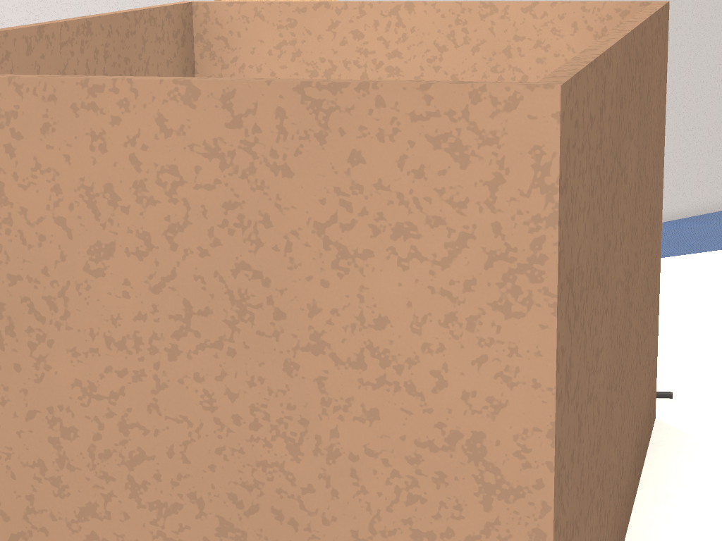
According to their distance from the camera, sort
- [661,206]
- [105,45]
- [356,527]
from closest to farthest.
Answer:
[356,527]
[105,45]
[661,206]

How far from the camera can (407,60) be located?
0.765 meters

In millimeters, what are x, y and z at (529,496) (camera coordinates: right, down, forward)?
(47, 62, 402)

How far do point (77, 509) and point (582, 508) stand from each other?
0.160 metres

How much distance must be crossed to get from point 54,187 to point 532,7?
1.253 ft

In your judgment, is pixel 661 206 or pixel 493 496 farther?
pixel 661 206

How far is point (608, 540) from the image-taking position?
1.837 feet

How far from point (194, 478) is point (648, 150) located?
0.996ft

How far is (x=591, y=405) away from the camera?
480 millimetres

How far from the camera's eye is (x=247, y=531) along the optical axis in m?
0.429

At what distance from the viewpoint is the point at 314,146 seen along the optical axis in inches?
15.59

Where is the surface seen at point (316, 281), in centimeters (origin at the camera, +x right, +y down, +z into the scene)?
(-1.2, 0.3, 40.5)

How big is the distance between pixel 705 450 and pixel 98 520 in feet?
1.264

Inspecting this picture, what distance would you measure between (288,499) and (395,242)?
84 millimetres

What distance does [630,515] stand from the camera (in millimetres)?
654

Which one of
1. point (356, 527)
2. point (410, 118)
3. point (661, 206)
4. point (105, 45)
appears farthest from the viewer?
point (661, 206)

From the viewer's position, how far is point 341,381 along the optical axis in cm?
41.0

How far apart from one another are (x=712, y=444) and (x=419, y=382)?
37.9 centimetres

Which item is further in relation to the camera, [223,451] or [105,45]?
[105,45]

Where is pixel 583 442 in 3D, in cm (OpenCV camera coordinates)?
(7.0, 5.5, 46.2)

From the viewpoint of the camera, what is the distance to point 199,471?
16.88 inches

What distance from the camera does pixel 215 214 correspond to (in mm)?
408

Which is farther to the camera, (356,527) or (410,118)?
(356,527)
